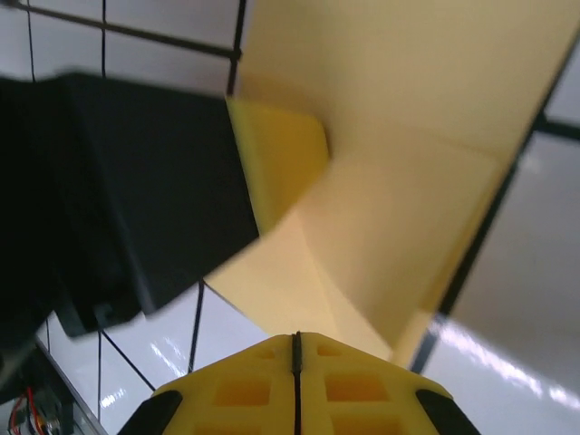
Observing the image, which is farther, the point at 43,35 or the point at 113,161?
the point at 43,35

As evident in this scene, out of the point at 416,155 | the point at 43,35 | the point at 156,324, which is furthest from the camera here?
the point at 43,35

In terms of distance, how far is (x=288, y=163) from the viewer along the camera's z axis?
9.6 cm

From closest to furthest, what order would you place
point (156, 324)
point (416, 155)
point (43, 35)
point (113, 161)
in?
point (113, 161), point (416, 155), point (156, 324), point (43, 35)

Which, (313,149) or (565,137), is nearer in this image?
(565,137)

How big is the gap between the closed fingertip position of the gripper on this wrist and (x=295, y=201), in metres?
0.04

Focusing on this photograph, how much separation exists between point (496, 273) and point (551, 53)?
0.05m

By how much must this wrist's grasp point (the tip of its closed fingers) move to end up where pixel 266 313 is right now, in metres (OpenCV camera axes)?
(-0.012, 0.004, 0.055)

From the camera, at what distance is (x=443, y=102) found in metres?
0.09

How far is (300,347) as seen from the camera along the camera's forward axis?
0.08m

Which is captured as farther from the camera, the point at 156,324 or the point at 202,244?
the point at 156,324

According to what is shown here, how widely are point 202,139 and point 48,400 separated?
393 millimetres

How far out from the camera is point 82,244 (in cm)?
8.7

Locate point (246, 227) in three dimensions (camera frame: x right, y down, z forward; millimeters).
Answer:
(-11, 1, 89)

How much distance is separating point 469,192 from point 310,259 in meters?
0.06

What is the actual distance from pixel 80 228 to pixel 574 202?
0.12 m

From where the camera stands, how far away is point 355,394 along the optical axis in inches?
2.82

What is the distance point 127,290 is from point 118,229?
0.064 feet

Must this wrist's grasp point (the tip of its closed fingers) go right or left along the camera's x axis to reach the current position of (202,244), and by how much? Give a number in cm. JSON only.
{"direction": "left", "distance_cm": 2.3}

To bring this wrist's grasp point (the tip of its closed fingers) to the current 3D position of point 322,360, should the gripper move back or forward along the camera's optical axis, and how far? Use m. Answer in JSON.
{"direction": "back", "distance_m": 0.019}

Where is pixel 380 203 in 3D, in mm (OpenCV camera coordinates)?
(27, -5, 109)

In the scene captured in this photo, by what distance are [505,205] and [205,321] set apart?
140 millimetres

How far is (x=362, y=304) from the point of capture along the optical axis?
11.9cm

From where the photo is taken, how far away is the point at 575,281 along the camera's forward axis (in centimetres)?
8.3

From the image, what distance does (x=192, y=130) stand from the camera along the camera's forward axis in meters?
0.08

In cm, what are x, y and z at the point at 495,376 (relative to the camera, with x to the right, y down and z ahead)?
(5.6, 4.3, 9.7)

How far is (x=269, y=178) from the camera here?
0.09 m
